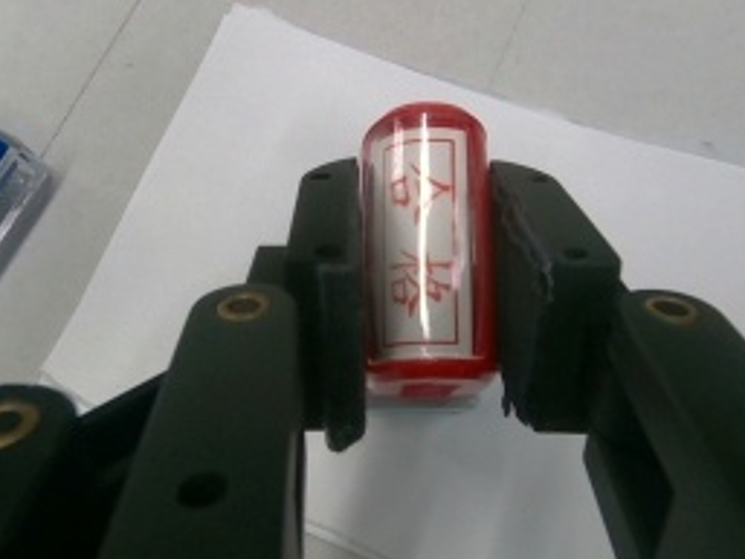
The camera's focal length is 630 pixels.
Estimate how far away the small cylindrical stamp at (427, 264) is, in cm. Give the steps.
Real size ≈ 4.9 cm
Edge pixels: (422, 102), (432, 397)
Apparent size = √((432 - 422)² + (397 - 102)²) = 295 px
Distance = focal length · real size / apparent size = 630 · 4.9 / 295 = 10.5 cm
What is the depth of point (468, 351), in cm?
9.8
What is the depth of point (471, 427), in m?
0.132
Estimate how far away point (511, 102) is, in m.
0.152
